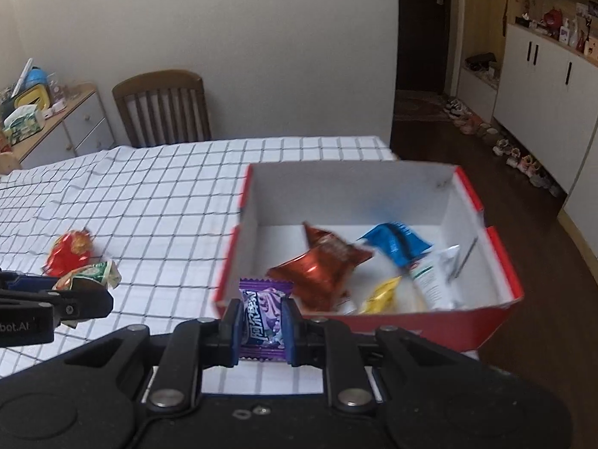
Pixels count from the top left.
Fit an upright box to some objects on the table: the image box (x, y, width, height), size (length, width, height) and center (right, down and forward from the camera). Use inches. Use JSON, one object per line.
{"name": "red snack packet", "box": [267, 223, 106, 89], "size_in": [3.2, 2.8, 3.2], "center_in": [0.9, 2.2, 13.2]}

